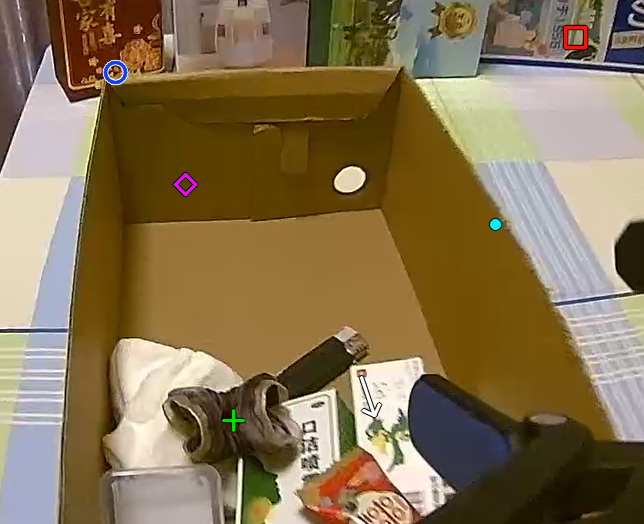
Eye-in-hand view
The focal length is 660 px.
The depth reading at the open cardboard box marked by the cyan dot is 13.6 inches.
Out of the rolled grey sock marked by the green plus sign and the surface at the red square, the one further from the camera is the surface at the red square.
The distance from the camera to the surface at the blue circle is 24.7 inches.
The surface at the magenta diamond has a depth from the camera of 19.0 inches.
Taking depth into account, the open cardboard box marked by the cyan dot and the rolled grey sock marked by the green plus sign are 6.6 inches apart.
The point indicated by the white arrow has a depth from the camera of 13.0 inches.
